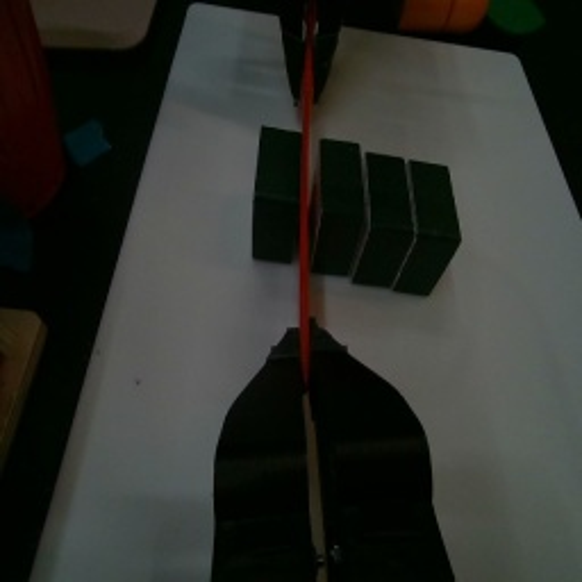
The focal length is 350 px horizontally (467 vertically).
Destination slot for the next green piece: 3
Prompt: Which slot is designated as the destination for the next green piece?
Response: The next green piece should go in slot 3.

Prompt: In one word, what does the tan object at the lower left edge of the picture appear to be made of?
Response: Wood

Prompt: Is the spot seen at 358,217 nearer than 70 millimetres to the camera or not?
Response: No.

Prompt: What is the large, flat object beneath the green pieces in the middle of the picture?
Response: A white board.

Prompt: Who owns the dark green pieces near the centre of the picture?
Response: The photo cannot show that.

